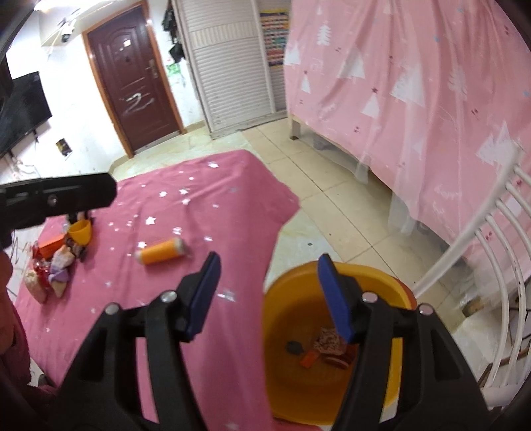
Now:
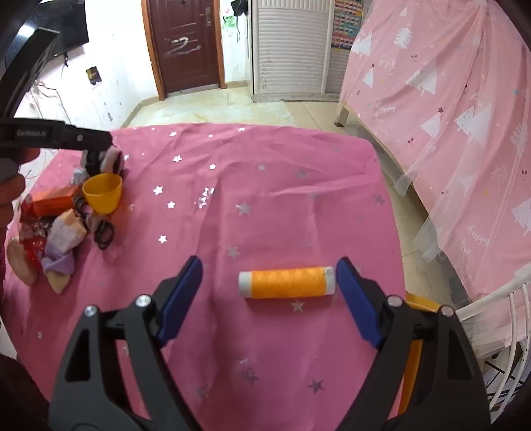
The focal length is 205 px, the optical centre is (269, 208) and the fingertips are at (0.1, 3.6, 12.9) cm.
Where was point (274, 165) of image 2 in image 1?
[170, 190]
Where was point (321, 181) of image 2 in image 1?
[197, 190]
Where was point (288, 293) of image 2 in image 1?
[158, 256]
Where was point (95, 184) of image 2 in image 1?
[75, 227]
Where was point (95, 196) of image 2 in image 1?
[76, 232]
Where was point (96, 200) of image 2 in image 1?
[77, 236]
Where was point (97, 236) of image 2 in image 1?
[80, 257]
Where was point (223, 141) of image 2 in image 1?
[145, 184]
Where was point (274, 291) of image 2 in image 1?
[152, 256]
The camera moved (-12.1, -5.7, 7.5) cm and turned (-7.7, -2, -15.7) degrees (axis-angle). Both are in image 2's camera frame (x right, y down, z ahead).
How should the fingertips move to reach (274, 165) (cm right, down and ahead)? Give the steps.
In image 1: (170, 190)
Lens distortion: too large to triangulate
Depth ~ 19.1 cm
Right of the camera = (x - centre x) * depth / focal length = (274 - 269) * 19.1 / 205 = 0.5 cm
Down from the camera = (y - centre y) * depth / focal length = (165 - 208) * 19.1 / 205 = -4.0 cm
From the fingertips = (right, down, depth) - fingertips = (0.5, -4.0, 19.1) - (0.1, 3.6, 12.9) = (0.4, -7.6, 6.2) cm
Would the fingertips close on that exact spot? no
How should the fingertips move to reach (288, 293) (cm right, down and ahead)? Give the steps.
In image 1: (158, 256)
Lens distortion: too large to triangulate
Depth ~ 11.2 cm
Right of the camera ~ 1.1 cm
Down from the camera ~ 4.9 cm
From the fingertips = (right, down, depth) - fingertips = (1.1, 4.9, 11.2) - (0.1, 3.6, 12.9) = (1.0, 1.3, -1.7) cm
Would the fingertips close on that exact spot? yes
